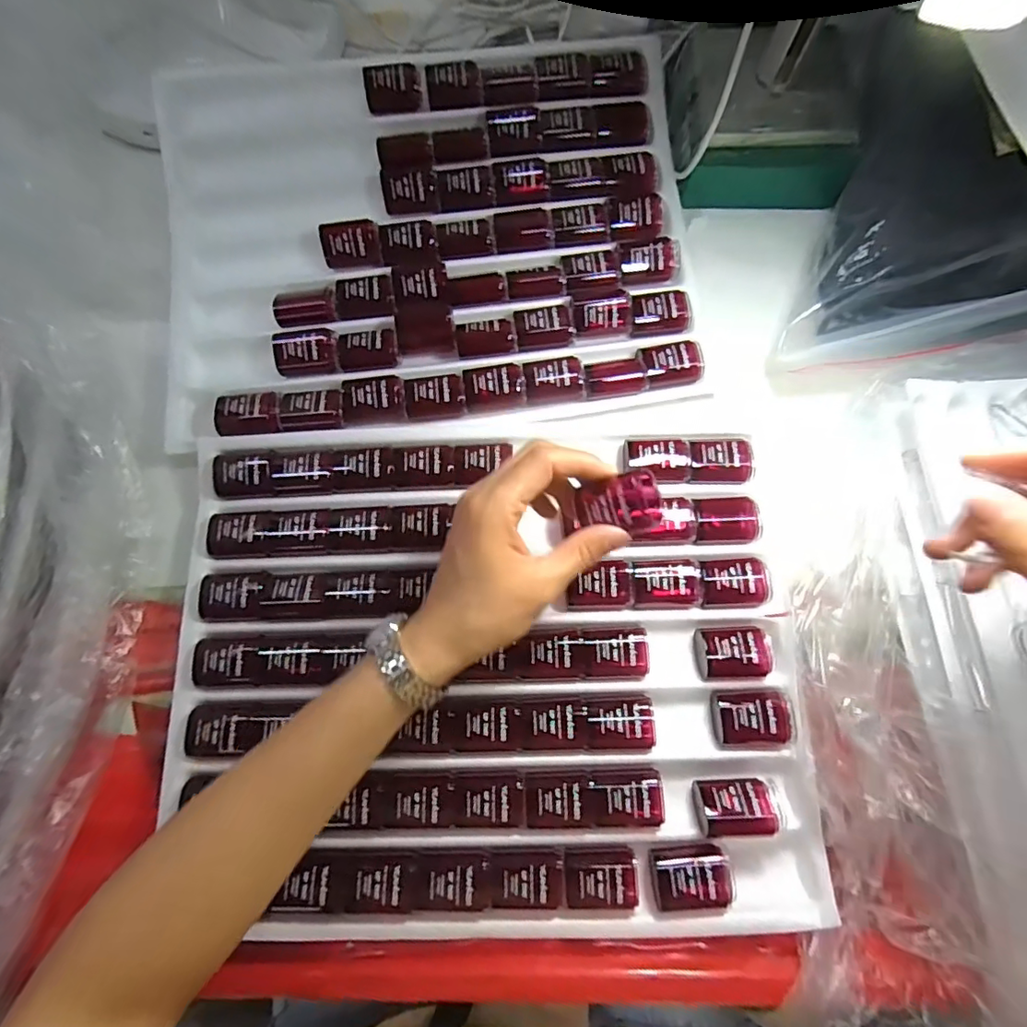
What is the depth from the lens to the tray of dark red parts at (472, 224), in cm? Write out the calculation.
Opposite edges: (171, 262), (679, 206)
Actual size across the line of sight ≈ 38.9 cm
Size in the image = √((679 − 171)² + (262 − 206)²) = 511 px
Focal length ≈ 540 px
Depth = focal length × actual size / size in the image = 540 × 38.9 / 511 = 41.1 cm
